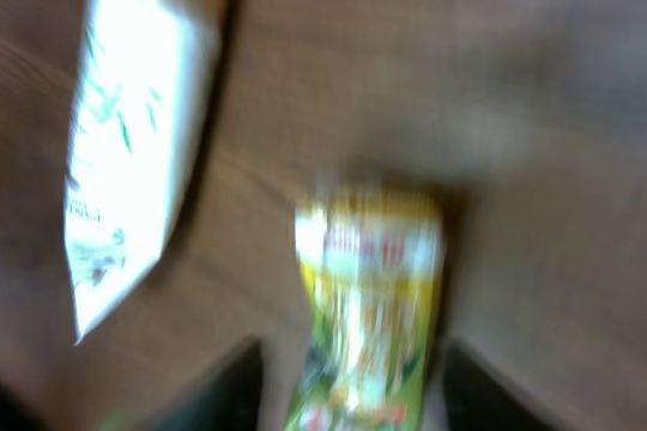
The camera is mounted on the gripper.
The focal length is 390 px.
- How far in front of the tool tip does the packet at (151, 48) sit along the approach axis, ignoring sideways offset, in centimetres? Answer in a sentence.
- Counting only the direction the gripper points, the packet at (151, 48) is ahead of the jaw tips by 10.6 cm.
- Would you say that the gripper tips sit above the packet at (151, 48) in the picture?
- No.
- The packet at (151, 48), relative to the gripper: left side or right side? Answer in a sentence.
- To reach the packet at (151, 48), the hand has to go left.
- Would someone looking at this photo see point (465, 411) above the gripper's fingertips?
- No.
